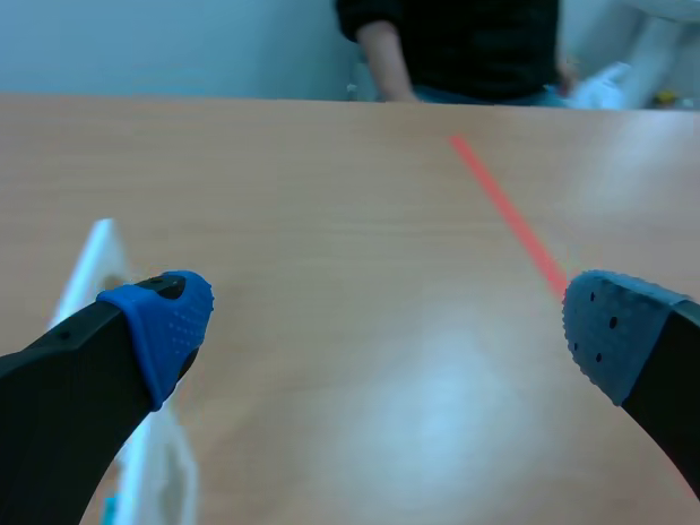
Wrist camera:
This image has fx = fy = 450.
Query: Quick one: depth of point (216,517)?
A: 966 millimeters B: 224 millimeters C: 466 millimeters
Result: B
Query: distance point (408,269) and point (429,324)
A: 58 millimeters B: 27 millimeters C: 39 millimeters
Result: A
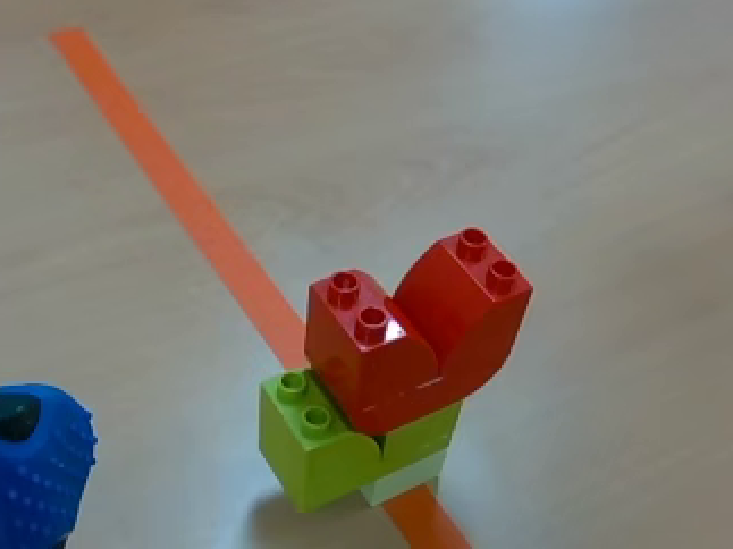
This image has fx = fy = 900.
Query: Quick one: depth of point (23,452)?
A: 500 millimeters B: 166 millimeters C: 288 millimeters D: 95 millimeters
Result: D
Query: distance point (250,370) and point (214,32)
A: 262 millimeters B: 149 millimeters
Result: A
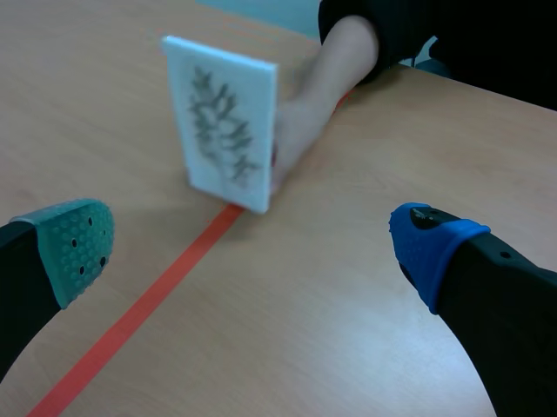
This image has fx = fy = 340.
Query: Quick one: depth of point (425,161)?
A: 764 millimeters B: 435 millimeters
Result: B
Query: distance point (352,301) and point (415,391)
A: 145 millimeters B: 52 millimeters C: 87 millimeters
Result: C
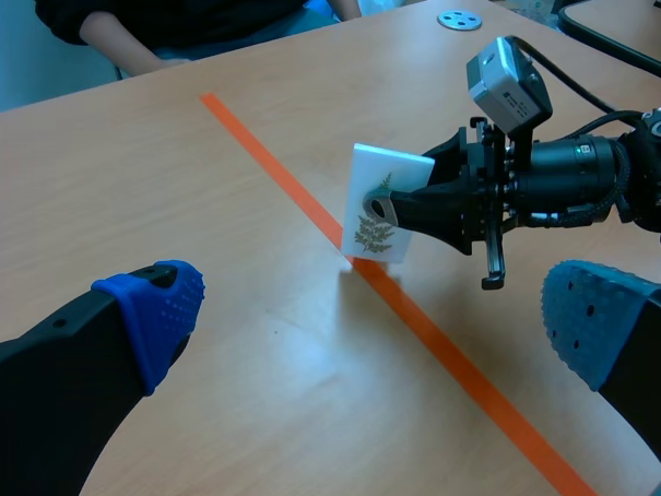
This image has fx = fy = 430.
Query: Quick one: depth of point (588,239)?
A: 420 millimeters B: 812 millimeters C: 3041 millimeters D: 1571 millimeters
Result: A
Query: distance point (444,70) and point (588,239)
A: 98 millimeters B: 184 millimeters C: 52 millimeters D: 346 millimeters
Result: D
